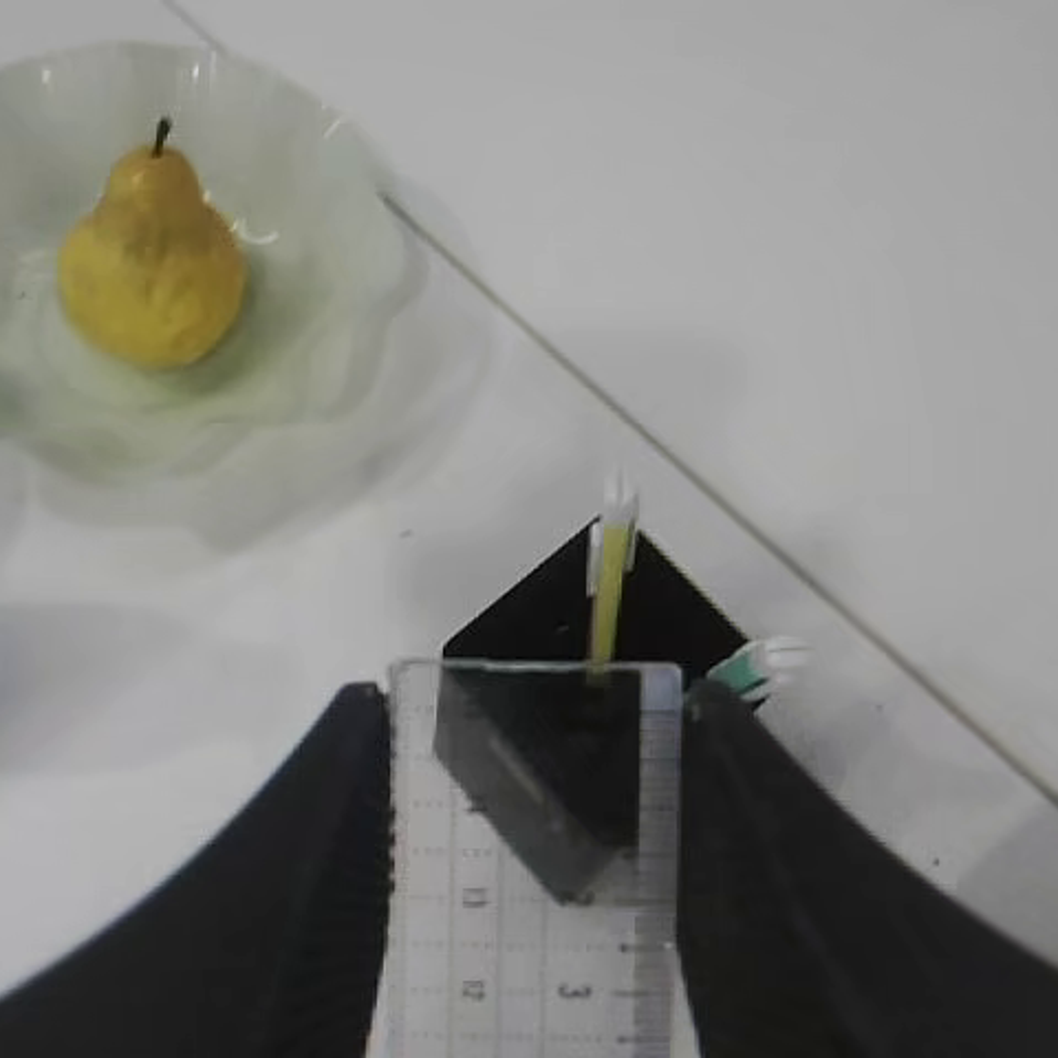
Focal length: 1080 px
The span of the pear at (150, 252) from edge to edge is 7.2 cm.
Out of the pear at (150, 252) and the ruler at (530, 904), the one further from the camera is the pear.
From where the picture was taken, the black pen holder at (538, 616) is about 34.4 cm away.
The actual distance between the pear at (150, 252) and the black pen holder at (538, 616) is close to 21.2 cm.
